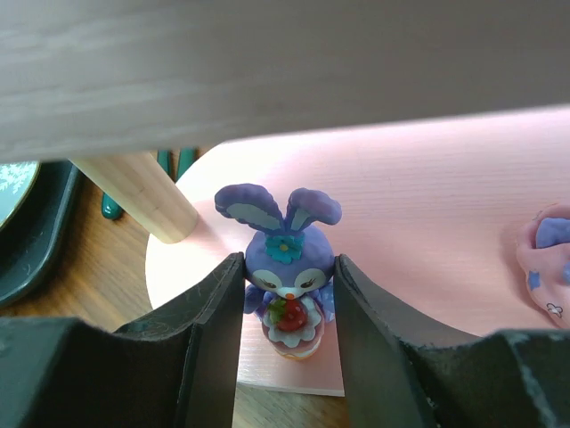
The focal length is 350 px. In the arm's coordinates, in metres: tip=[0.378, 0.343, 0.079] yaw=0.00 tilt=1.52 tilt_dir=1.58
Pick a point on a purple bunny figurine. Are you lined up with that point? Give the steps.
Purple bunny figurine: pixel (289, 256)
Going straight down, the gripper lands at: (288, 261)
Gap right in the image ≈ 0.006 m
Gap up in the image ≈ -0.010 m
Image right, in the arm's axes = (cos(yaw), sin(yaw)) = (cos(0.00), sin(0.00)) = (1.000, 0.000)
Image up, in the arm's axes = (-sin(yaw), cos(yaw)) = (0.000, 1.000)
Move = gap right * image right + gap up * image up = 0.006 * (1.000, 0.000) + (-0.010) * (0.000, 1.000) = (0.006, -0.010) m
New position = tip + move = (0.378, 0.343) + (0.006, -0.010) = (0.384, 0.333) m
Distance to move = sqrt(0.006^2 + (-0.010)^2) = 0.012 m
Lined up (within 0.02 m)? 0.012 < 0.02, so yes
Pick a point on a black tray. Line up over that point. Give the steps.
Black tray: pixel (32, 235)
Going straight down, the gripper lands at: (288, 261)
Gap right in the image ≈ -0.233 m
Gap up in the image ≈ 0.086 m
Image right, in the arm's axes = (cos(yaw), sin(yaw)) = (cos(0.00), sin(0.00)) = (1.000, 0.000)
Image up, in the arm's axes = (-sin(yaw), cos(yaw)) = (0.000, 1.000)
Move = gap right * image right + gap up * image up = -0.233 * (1.000, 0.000) + 0.086 * (0.000, 1.000) = (-0.233, 0.086) m
New position = tip + move = (0.378, 0.343) + (-0.233, 0.086) = (0.145, 0.429) m
Distance to move = sqrt((-0.233)^2 + 0.086^2) = 0.248 m
Lined up to begin with (within 0.02 m)? 0.248 >= 0.02, so no
